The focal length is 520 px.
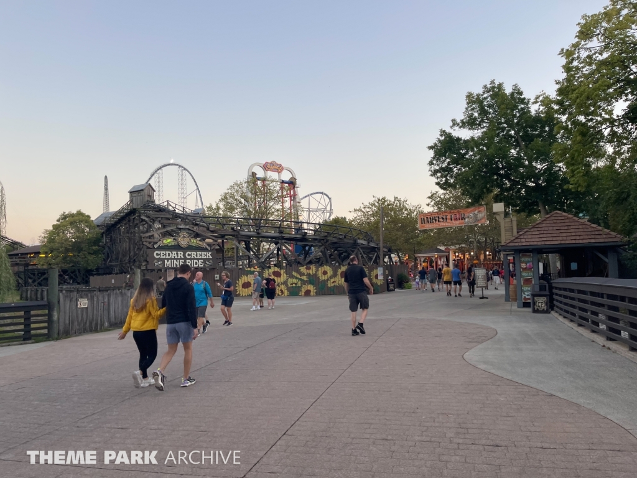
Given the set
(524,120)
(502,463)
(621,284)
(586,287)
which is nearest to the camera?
(502,463)

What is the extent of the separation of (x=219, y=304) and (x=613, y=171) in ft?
62.4

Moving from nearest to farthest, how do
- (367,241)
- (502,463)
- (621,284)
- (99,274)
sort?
(502,463) < (621,284) < (367,241) < (99,274)

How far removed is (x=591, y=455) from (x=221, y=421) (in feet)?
11.2

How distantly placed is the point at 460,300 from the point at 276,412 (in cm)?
1941

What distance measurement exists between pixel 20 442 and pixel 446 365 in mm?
5585

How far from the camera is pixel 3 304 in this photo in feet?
40.9

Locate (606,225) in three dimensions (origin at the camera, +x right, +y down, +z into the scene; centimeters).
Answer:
(1329, -62, 2419)

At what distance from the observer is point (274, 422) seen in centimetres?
530

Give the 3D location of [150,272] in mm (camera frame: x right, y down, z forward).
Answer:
(-11370, 2257, 35594)

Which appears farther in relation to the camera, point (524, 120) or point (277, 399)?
point (524, 120)

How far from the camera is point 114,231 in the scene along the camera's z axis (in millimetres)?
52906

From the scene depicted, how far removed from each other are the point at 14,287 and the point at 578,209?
24991 millimetres

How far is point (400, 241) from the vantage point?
56.6m

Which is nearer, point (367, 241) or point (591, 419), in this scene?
point (591, 419)

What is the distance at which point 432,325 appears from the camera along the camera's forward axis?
13.1m

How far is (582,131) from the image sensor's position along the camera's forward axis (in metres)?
16.4

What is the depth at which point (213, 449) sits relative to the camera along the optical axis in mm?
4582

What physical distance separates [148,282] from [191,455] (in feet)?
10.8

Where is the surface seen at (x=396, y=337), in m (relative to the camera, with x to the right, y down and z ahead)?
(1.67, 2.10, 11.23)

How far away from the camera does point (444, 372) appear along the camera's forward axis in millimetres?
7418

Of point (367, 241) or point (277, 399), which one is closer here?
point (277, 399)

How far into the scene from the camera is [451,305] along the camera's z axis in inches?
811
